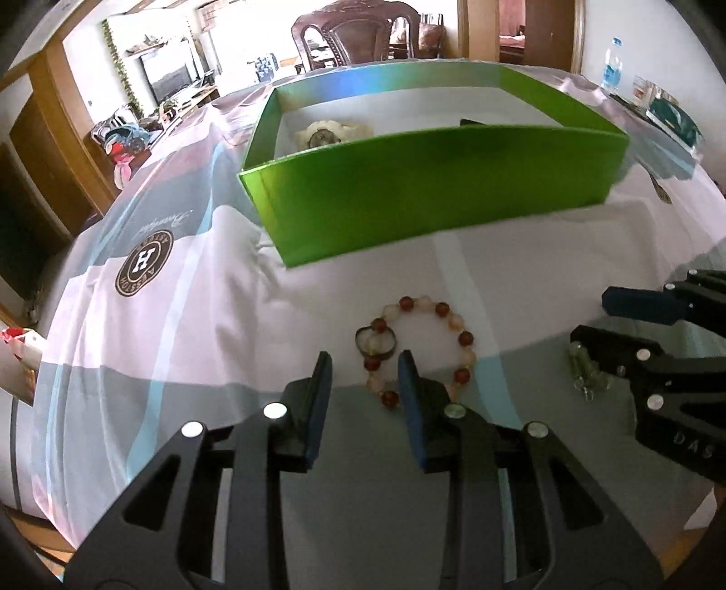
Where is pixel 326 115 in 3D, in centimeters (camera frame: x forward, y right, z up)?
(27.2, -4.2, 19.5)

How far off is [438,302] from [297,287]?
8.2 cm

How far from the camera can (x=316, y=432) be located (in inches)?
2.95

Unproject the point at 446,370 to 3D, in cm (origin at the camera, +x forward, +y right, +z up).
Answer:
(12.7, 4.0, -4.0)

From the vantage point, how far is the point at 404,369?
107 mm

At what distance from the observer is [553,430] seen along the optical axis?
0.323 ft

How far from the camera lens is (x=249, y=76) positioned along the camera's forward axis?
10.760ft

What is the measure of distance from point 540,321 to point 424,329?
68 millimetres

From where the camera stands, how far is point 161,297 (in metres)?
0.181

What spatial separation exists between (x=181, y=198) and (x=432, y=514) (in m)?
0.367

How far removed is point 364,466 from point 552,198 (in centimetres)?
20.7

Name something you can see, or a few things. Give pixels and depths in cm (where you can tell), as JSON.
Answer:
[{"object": "water bottle", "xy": [611, 66]}, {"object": "cream watch", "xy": [325, 134], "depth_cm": 21.5}, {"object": "green box", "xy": [431, 182], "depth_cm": 14.0}, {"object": "dark heart-shaped charm", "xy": [375, 343], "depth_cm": 14.0}]

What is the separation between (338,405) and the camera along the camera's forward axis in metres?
0.124

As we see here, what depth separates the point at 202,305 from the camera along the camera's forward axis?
17.0 centimetres

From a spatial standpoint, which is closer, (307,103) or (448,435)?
(448,435)

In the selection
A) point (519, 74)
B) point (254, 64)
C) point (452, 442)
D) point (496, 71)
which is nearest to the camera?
point (452, 442)

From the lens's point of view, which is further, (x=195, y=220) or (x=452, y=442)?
(x=195, y=220)

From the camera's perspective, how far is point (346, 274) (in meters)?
0.165
